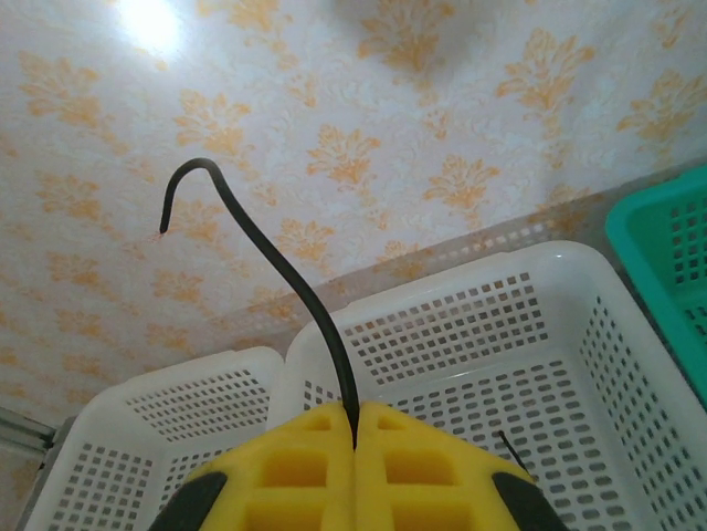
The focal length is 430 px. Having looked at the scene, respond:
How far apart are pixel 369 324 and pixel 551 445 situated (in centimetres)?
17.2

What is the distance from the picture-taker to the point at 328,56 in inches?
10.41

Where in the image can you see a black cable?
(282, 266)

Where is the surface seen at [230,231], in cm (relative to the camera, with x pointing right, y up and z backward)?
(-11.0, 2.6, -37.1)

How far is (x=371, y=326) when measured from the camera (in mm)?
379

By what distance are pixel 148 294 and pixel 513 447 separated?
366 millimetres

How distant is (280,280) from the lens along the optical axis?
419 mm

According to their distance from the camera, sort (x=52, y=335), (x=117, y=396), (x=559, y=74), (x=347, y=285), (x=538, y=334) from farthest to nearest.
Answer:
1. (x=52, y=335)
2. (x=117, y=396)
3. (x=347, y=285)
4. (x=538, y=334)
5. (x=559, y=74)

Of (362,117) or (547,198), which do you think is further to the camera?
(547,198)

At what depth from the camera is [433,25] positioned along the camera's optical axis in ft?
0.82

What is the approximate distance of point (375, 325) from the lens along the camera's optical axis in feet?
1.24

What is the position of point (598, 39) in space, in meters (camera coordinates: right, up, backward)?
(0.145, 0.134, -0.258)

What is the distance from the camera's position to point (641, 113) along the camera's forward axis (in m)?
0.29

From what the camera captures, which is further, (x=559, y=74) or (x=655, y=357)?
(x=559, y=74)

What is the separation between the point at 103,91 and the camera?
0.28 meters

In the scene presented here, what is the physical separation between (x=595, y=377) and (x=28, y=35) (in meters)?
0.44

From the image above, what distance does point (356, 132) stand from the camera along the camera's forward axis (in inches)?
11.92

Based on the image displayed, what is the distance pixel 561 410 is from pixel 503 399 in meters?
0.05
